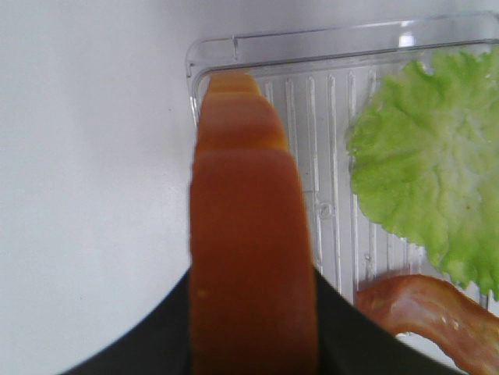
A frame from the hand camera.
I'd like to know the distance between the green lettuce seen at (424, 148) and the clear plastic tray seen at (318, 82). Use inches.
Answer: 2.5
